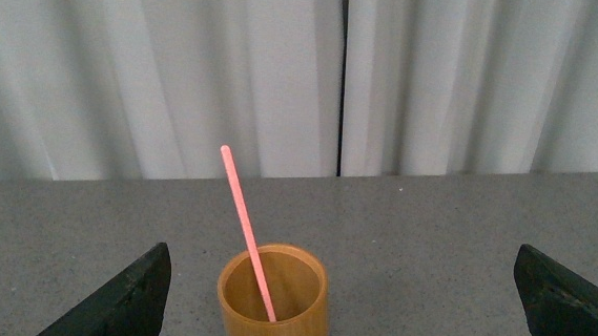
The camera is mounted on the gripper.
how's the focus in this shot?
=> sharp and clear overall
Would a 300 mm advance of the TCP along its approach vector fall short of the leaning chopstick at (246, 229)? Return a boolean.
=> false
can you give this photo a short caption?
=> pink stick in an orange-brown cup
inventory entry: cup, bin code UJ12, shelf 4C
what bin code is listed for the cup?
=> UJ12
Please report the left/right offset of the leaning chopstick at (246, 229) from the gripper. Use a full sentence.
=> The side offset from the fingertips to the leaning chopstick at (246, 229) works out to 51 mm to the left.
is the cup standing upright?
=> yes, it's upright with its open end facing up.
